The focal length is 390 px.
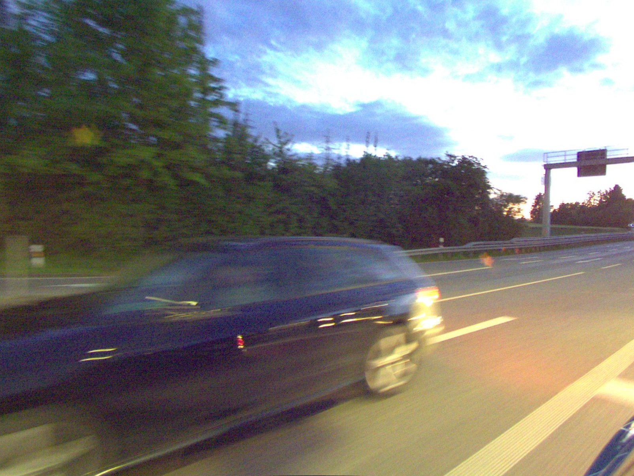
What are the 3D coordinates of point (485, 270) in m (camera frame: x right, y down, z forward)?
(6.74, 1.24, 15.78)

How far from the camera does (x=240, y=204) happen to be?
20899 millimetres

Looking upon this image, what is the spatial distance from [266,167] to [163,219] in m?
9.17

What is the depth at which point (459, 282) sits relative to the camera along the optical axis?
1192 centimetres

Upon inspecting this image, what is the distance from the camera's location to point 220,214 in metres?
20.4

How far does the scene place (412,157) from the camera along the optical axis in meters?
35.9

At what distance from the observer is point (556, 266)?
16881mm

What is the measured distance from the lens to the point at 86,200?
1803 centimetres

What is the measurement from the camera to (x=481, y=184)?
102 ft

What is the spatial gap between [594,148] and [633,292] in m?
31.5

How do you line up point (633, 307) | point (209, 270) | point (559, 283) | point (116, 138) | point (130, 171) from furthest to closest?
point (130, 171) → point (116, 138) → point (559, 283) → point (633, 307) → point (209, 270)

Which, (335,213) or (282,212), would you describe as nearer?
(282,212)

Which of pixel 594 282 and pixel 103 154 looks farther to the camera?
pixel 103 154

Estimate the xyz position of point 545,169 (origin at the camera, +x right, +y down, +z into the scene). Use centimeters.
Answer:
(2165, -619, 3714)

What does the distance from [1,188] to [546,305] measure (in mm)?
21433

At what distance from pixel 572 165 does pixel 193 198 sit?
3358cm

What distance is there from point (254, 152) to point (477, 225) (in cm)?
1950

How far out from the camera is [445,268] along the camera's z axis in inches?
650

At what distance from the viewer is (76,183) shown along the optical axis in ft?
65.9

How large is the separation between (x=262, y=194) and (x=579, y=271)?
596 inches

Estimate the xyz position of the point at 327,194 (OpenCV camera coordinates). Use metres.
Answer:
(0.64, -2.46, 23.11)

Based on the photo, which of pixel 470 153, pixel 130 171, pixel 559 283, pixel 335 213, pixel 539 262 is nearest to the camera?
pixel 559 283

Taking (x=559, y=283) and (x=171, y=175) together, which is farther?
(x=171, y=175)
